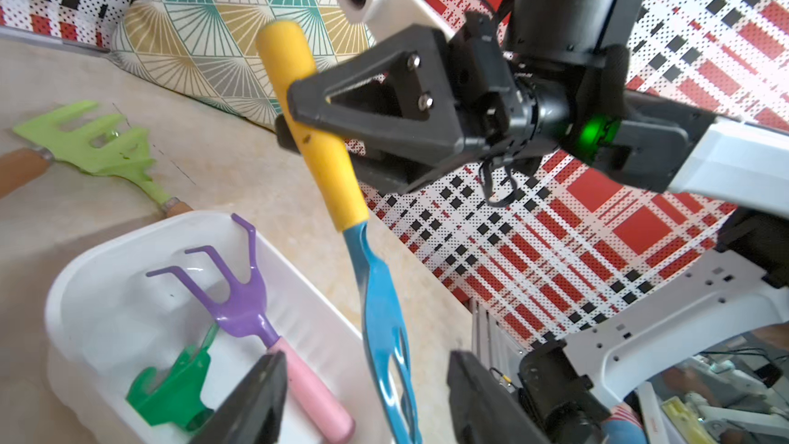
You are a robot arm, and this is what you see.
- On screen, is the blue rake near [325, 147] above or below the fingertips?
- above
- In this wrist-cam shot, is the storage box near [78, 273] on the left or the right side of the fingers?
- left
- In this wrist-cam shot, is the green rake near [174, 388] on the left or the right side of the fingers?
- left
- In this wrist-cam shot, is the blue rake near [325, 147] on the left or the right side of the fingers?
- left
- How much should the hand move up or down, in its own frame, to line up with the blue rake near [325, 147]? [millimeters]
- up: 42 millimeters
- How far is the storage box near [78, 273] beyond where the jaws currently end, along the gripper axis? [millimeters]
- 80 millimeters
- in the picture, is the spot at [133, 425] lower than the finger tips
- yes
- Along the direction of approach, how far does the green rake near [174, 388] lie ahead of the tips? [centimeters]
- 7.0 centimeters
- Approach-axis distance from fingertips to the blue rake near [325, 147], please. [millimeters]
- 74 millimeters
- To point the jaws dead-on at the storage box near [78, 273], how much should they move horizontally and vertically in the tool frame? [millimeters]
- left: 169 millimeters, then down: 33 millimeters
